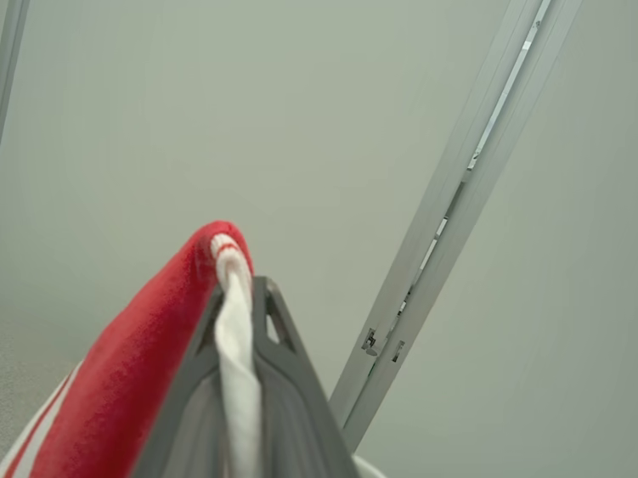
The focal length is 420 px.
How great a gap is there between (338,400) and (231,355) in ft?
1.972

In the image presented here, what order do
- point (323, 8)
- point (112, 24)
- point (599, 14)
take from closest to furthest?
point (599, 14)
point (323, 8)
point (112, 24)

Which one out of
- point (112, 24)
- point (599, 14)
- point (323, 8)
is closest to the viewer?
point (599, 14)

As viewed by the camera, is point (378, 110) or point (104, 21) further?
point (104, 21)

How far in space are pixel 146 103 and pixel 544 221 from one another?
64.4 centimetres

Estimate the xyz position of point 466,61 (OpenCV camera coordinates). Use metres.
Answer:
(0.181, -0.223, 0.581)

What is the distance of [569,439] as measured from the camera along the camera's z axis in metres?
0.556

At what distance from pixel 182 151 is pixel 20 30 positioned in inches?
20.99

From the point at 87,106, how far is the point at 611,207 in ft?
2.796

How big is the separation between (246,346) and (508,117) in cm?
58.1

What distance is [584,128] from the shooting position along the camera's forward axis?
0.554 meters

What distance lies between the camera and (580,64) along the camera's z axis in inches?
21.85

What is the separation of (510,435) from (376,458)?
17.9 cm

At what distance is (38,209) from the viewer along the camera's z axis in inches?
32.51

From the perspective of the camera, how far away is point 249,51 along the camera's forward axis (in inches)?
26.15

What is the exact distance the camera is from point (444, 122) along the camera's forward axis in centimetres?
58.7

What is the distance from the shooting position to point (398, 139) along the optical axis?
1.976 ft

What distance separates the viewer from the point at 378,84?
1.997 ft

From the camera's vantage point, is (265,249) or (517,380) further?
(265,249)

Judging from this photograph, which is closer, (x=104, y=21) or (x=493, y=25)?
(x=493, y=25)

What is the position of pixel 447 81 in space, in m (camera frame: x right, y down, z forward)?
(0.159, -0.201, 0.586)

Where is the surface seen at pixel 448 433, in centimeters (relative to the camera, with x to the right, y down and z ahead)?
(17.2, 26.4, 59.7)

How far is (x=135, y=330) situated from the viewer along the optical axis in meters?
0.099
